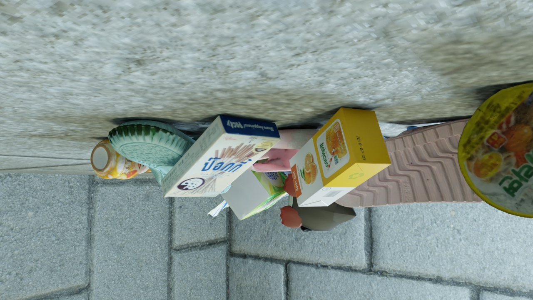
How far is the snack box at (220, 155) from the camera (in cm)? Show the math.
Edge pixels: (171, 196), (258, 120)
Physical size across the line of sight ≈ 14.1 cm
Size in pixels = √((258 - 171)² + (196 - 120)²) = 116 px
Focal length ≈ 380 px
Distance from the camera = focal length × physical size / size in pixels = 380 × 14.1 / 116 = 46.2 cm
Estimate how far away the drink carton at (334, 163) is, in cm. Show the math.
Edge pixels: (294, 185), (379, 127)
Physical size across the line of sight ≈ 10.9 cm
Size in pixels = √((379 - 294)² + (185 - 127)²) = 103 px
Distance from the camera = focal length × physical size / size in pixels = 380 × 10.9 / 103 = 40.2 cm
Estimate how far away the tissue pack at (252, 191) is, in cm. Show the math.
Edge pixels: (207, 213), (287, 173)
Physical size across the line of sight ≈ 18.5 cm
Size in pixels = √((287 - 207)² + (213 - 173)²) = 89 px
Distance from the camera = focal length × physical size / size in pixels = 380 × 18.5 / 89 = 79.0 cm
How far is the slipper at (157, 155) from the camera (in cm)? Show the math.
Edge pixels: (113, 128), (170, 171)
Physical size across the line of sight ≈ 10.1 cm
Size in pixels = √((170 - 113)² + (171 - 128)²) = 71 px
Distance from the camera = focal length × physical size / size in pixels = 380 × 10.1 / 71 = 54.1 cm
